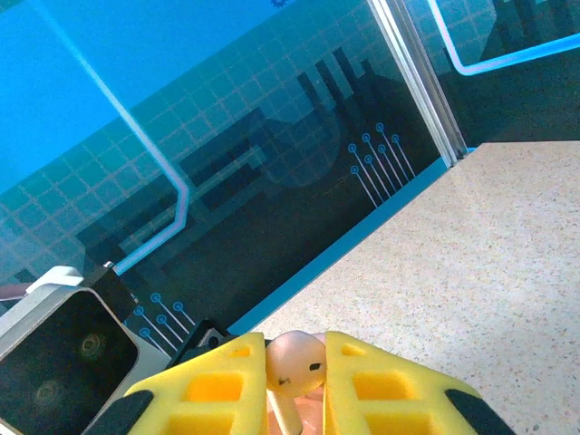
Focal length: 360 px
Judging from the image, how far is pixel (494,140) from pixel (91,235), in cm? Round it. -> I get 75 cm.
Judging by depth only, is pixel (526,43) nearer to the viewer than pixel (285,39)? (yes/no) -> yes
Depth of pixel (494,140) from the viewer, in cm? Round it. -> 68 cm or so.
